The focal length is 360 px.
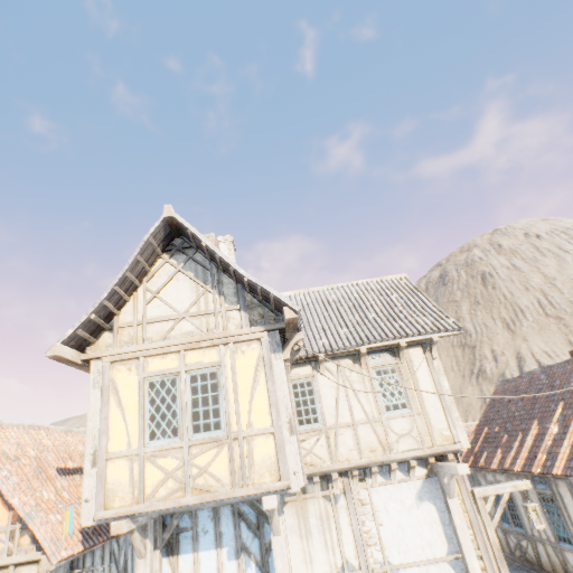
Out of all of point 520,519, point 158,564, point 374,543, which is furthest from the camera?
point 520,519

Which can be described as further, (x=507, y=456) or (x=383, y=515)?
(x=507, y=456)

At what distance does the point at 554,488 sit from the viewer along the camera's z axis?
10.6 meters

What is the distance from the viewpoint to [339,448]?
9.69 meters

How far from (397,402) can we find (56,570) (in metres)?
8.98

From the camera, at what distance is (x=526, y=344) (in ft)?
182

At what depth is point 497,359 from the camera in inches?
2181

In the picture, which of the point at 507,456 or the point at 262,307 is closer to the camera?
the point at 262,307

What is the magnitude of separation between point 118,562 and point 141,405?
616 cm

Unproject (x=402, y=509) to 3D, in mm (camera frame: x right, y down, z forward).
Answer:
(3003, 5882, 9631)

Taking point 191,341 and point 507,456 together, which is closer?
point 191,341

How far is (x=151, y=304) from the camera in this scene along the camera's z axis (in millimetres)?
8039

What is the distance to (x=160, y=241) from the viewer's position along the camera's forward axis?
826 cm

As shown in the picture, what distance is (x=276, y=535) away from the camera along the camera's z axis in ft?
23.5

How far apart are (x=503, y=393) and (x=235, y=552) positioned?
1359cm

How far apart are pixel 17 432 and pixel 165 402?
5353 mm

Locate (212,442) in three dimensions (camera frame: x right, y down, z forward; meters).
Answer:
(-1.46, 3.04, 6.89)

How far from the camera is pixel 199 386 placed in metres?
7.33

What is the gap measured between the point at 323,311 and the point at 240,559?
7.14 metres

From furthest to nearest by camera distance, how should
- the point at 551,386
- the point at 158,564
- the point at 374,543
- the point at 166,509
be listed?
the point at 551,386
the point at 374,543
the point at 158,564
the point at 166,509

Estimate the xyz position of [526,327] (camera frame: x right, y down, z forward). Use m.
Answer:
(37.92, 6.63, 59.11)

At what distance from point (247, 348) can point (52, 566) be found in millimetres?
5536

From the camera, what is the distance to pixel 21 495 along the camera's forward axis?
7455mm
